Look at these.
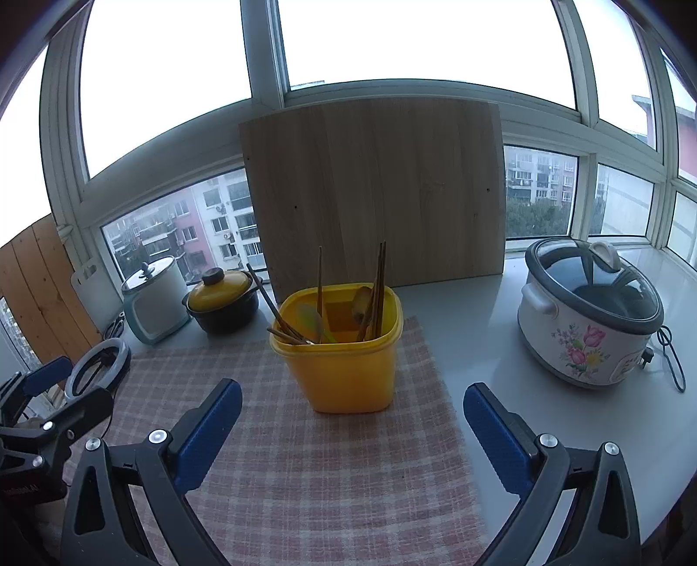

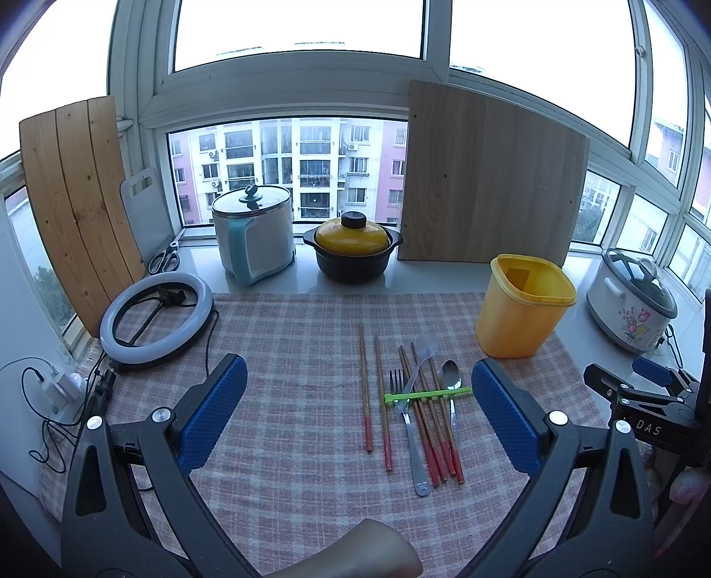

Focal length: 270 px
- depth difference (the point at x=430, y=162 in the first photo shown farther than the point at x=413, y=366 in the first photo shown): 7cm
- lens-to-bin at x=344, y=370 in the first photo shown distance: 28cm
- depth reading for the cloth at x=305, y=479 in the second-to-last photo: 27cm
